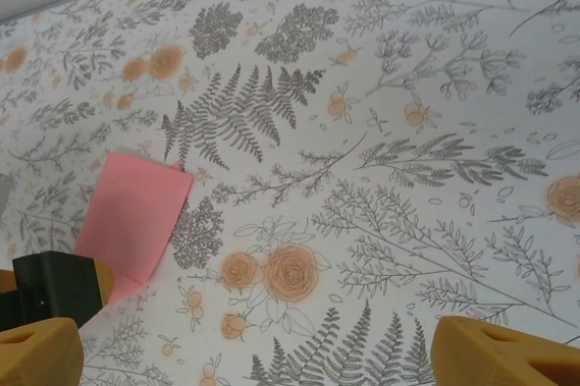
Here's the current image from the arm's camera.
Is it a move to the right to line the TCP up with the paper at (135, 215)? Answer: No
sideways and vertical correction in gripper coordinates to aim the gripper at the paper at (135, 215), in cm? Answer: 10.7 to the left, 10.5 down
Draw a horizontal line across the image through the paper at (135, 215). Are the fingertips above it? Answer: No
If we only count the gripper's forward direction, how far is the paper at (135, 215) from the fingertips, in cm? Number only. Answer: 24.2
